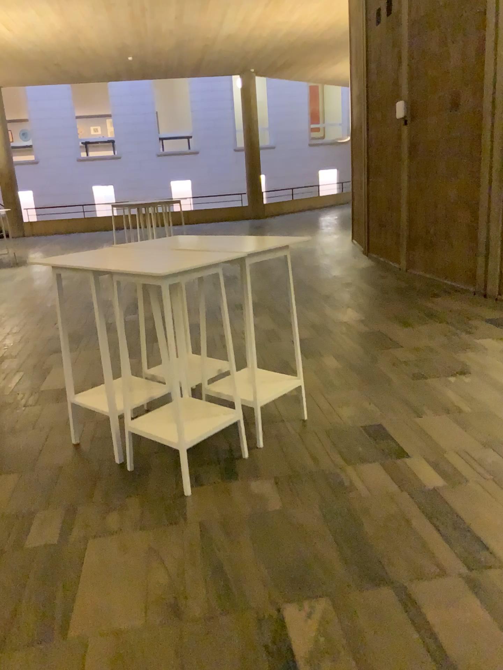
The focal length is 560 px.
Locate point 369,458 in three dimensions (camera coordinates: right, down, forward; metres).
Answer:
(0.66, 0.73, 3.10)

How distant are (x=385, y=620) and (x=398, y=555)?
37 cm

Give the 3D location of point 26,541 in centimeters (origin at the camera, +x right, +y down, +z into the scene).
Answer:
(-103, 99, 256)

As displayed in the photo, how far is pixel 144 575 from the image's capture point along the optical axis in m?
2.28

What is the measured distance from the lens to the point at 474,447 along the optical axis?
3.13 metres

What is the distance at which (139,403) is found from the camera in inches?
133

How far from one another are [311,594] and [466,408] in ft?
6.50

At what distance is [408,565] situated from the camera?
2240mm

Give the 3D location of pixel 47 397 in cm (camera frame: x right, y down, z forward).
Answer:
(-159, 55, 434)

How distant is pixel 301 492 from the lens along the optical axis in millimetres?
2801

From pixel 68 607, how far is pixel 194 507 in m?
0.75

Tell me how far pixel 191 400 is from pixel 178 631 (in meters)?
1.45

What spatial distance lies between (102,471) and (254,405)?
3.07 feet

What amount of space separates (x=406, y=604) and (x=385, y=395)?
2.00 m

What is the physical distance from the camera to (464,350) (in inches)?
184

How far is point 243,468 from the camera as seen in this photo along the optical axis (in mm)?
3078

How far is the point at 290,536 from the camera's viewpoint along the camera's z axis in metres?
2.46

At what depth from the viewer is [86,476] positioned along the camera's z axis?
3.09 meters
